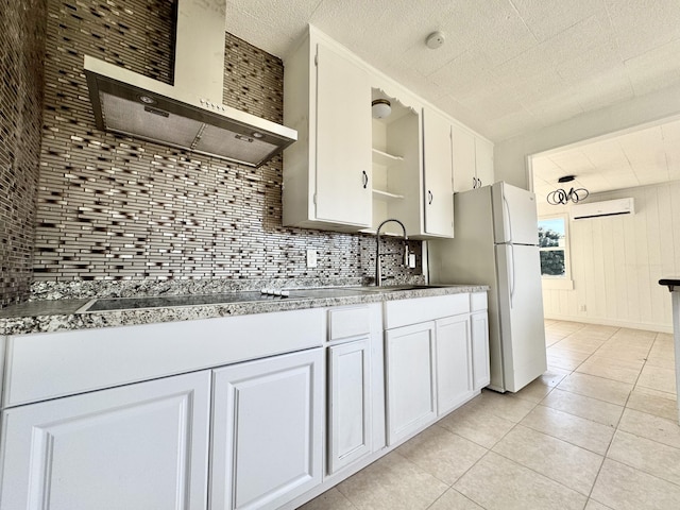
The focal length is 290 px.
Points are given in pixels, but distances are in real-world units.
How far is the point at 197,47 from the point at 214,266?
1061 millimetres

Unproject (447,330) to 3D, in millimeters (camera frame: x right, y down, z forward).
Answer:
(710, 500, 1942)

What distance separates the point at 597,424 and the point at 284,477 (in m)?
2.01

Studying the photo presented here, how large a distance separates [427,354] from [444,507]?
0.72 metres

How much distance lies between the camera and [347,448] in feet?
4.33

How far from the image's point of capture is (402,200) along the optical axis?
2488 mm

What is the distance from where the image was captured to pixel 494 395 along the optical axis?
7.58 feet

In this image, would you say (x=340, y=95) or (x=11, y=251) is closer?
(x=11, y=251)

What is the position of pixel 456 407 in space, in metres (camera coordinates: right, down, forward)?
(0.81, 1.06, 2.04)

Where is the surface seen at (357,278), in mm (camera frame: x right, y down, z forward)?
(136, 185, 2285)

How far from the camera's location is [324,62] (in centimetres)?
181

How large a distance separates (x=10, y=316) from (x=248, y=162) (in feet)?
4.13

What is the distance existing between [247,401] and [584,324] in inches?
254

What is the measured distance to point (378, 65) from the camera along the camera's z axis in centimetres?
209

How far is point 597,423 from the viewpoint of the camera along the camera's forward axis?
1.89m

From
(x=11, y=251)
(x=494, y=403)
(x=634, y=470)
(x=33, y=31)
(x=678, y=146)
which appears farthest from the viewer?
(x=678, y=146)

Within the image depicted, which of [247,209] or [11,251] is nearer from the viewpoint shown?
[11,251]

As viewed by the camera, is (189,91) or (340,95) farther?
(340,95)

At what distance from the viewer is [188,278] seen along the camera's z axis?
1.49 m

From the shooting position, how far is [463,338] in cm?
207

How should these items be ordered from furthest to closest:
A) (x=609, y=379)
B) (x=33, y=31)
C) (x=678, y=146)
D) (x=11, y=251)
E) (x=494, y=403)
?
(x=678, y=146)
(x=609, y=379)
(x=494, y=403)
(x=33, y=31)
(x=11, y=251)

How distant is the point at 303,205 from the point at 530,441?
1.89 meters

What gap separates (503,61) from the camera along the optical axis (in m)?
2.04
